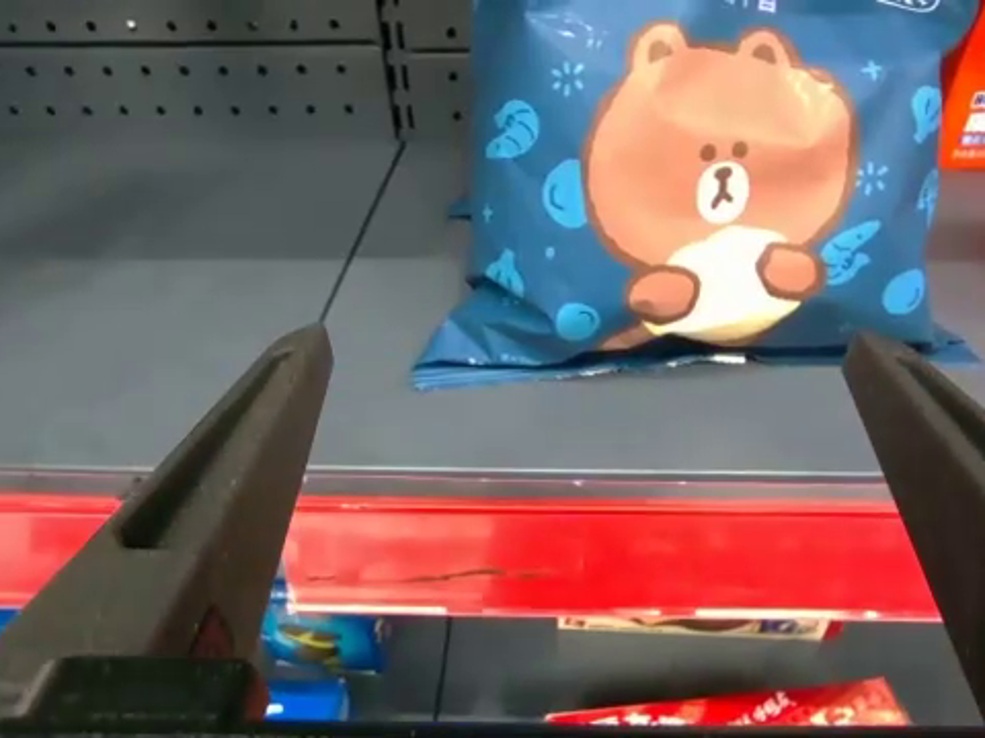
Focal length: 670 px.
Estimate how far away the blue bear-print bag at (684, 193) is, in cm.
21.1
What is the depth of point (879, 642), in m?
0.55
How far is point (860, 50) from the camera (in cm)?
19.2
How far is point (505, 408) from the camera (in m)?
0.22
